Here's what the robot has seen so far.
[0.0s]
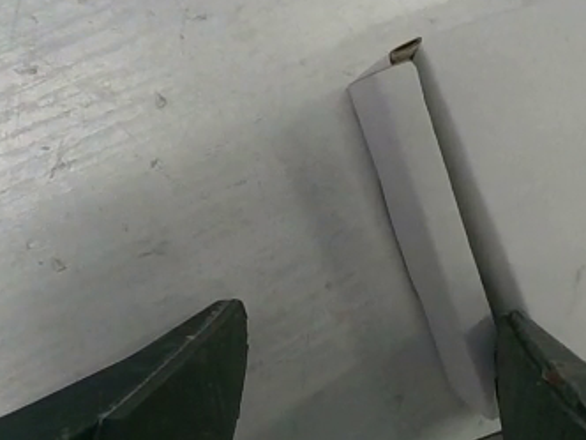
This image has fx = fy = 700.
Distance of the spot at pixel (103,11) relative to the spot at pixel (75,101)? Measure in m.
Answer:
0.019
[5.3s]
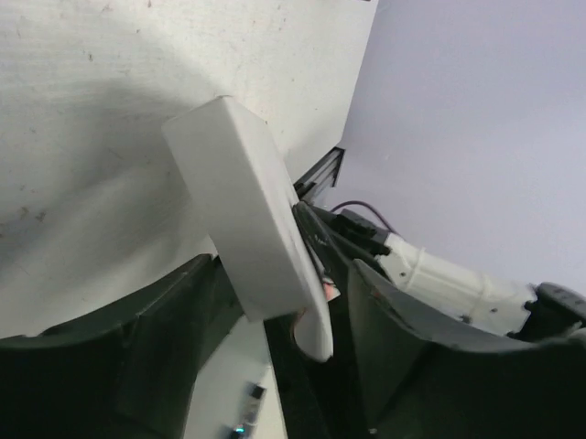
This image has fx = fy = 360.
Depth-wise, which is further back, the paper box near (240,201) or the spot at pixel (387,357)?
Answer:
paper box near (240,201)
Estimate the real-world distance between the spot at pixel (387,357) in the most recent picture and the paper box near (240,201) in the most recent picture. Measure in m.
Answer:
0.078
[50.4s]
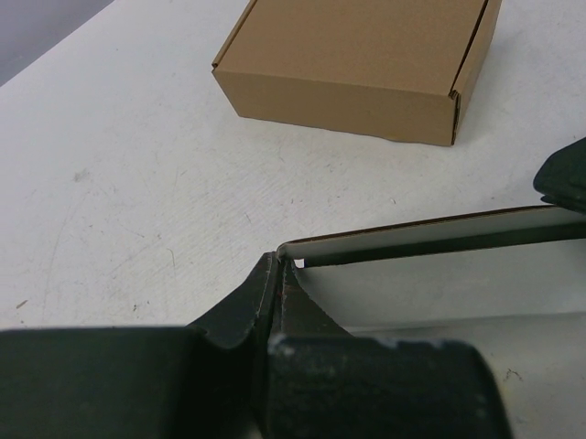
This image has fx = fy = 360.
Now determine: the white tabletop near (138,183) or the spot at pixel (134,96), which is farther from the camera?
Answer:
spot at pixel (134,96)
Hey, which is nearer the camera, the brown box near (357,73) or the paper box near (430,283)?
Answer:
paper box
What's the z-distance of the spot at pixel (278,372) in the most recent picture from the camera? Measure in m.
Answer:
0.031
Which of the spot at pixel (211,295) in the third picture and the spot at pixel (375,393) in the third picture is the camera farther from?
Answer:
spot at pixel (211,295) in the third picture
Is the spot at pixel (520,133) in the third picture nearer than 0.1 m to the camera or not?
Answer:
no
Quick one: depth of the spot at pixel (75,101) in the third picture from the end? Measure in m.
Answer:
0.148
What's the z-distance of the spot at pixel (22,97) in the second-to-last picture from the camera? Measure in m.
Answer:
0.120
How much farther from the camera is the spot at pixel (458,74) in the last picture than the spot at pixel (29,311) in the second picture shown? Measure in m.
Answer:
0.048
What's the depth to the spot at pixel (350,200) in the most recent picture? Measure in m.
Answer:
0.248
